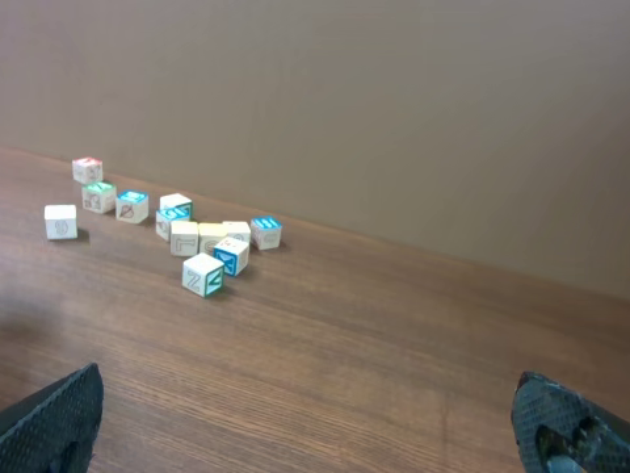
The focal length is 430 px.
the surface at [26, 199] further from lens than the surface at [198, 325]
Yes.
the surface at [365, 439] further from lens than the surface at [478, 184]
No.
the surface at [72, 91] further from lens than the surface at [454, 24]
Yes.
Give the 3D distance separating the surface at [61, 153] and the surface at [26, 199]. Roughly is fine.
Around 0.17 meters.
